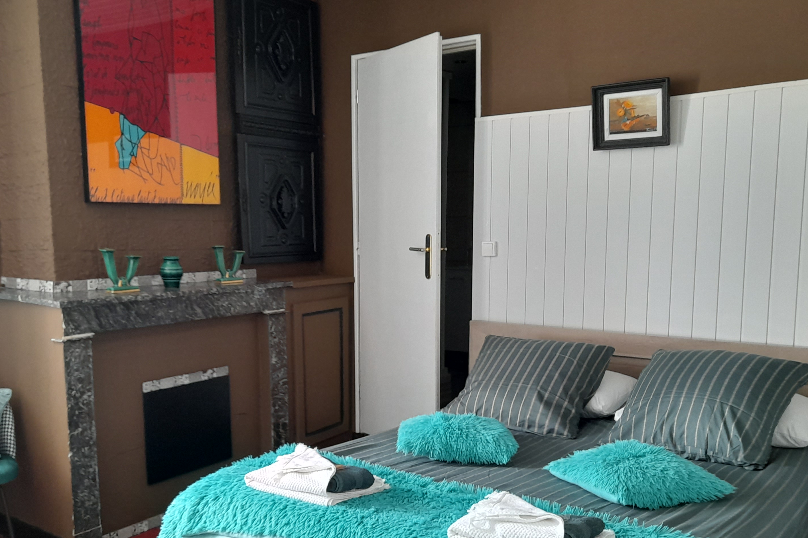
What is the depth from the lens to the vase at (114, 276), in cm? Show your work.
Edges: (111, 248), (111, 293)
Actual span across the view ≈ 19.2 cm
Span in pixels = 293 − 248 = 45 px
Focal length ≈ 820 px
Distance = focal length × actual span / span in pixels = 820 × 19.2 / 45 = 349.9 cm
